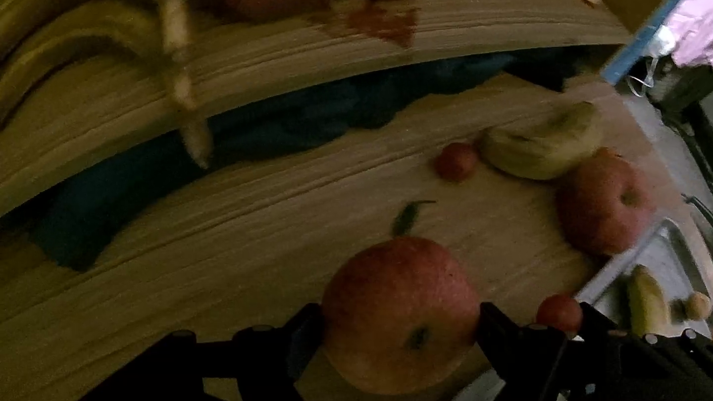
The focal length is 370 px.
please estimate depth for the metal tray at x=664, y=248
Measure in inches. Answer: roughly 10.7 inches
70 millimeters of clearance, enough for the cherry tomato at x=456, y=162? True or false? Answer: true
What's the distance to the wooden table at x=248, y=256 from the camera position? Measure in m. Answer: roughly 0.188 meters
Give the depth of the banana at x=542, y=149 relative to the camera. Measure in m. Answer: roughly 0.232 meters
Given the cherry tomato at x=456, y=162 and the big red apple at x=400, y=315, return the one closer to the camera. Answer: the big red apple
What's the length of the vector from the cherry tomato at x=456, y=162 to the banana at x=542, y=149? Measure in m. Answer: roughly 0.063 meters
